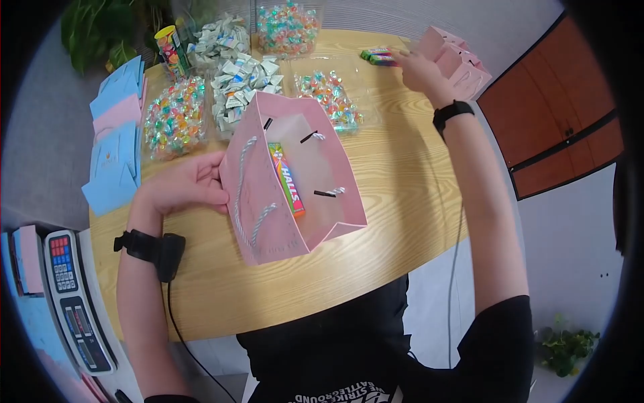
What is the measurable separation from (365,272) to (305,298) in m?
0.097

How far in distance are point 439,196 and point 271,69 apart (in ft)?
1.232

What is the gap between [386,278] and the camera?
0.299 m

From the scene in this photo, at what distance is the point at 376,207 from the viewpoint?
1.047 ft

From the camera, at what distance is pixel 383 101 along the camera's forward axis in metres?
0.376

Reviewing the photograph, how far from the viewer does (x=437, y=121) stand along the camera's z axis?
0.269m

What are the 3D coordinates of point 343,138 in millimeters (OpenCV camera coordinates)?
(51, -109, 338)

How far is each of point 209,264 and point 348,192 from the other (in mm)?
215

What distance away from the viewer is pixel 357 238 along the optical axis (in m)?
0.303

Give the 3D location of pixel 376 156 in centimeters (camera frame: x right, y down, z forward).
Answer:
(10.5, -7.8, 33.3)

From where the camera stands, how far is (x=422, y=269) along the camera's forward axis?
45.8 centimetres

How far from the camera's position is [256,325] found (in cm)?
25.5

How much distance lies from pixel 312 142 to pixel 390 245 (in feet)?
0.669

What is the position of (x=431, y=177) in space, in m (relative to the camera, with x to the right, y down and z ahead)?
(0.226, -0.050, 0.352)

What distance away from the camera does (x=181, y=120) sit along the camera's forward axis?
0.798 ft

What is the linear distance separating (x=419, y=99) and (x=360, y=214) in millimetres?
386

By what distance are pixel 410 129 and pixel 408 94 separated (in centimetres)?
10.6

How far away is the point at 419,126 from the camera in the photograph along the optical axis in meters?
0.373
